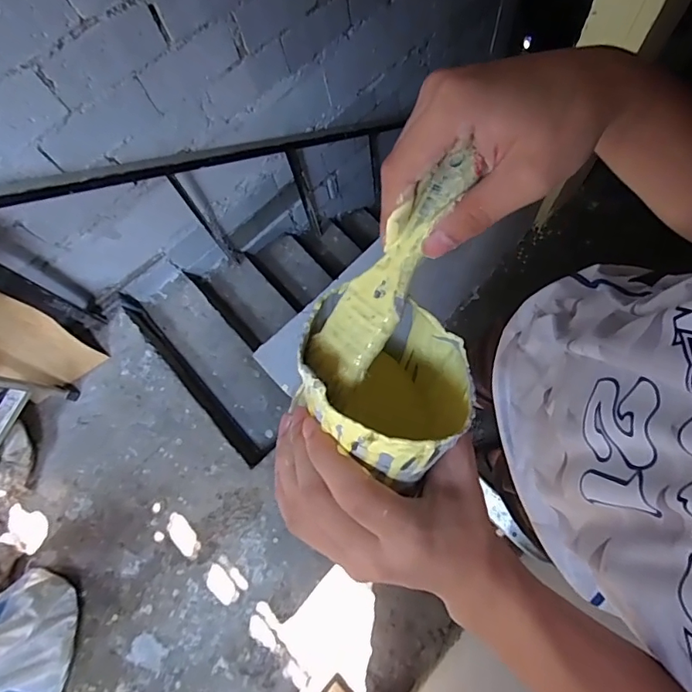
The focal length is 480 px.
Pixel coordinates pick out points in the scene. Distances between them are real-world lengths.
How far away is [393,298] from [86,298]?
7.410ft

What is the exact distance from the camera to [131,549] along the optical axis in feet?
6.681

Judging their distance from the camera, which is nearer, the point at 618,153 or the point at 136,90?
the point at 618,153

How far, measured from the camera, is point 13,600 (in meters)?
1.786

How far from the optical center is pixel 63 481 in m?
2.119

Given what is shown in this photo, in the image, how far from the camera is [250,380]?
233.0 cm

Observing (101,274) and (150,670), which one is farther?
(101,274)

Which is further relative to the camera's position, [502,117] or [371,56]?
[371,56]

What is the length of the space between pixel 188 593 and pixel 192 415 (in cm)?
63.4

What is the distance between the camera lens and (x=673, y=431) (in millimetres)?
275

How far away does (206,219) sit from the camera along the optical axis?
7.656ft

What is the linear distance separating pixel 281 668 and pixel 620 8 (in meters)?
2.350

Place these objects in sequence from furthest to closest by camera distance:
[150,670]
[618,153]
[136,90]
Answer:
[150,670] > [136,90] > [618,153]

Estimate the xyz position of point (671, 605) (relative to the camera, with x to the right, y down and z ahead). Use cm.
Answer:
(18.8, 14.7, 28.0)

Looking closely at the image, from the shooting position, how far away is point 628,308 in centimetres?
40.2

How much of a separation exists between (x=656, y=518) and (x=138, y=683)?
209.4 centimetres

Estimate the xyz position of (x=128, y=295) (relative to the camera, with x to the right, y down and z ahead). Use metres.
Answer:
(-0.992, -0.254, 2.368)

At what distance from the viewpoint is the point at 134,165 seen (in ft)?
5.789

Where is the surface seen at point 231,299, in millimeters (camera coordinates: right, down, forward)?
(-588, -265, 2634)

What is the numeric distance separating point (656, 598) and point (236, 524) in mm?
1892

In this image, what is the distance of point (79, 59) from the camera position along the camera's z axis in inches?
58.10

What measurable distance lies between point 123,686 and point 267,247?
1946mm

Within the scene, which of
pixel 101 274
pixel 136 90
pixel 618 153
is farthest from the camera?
pixel 101 274
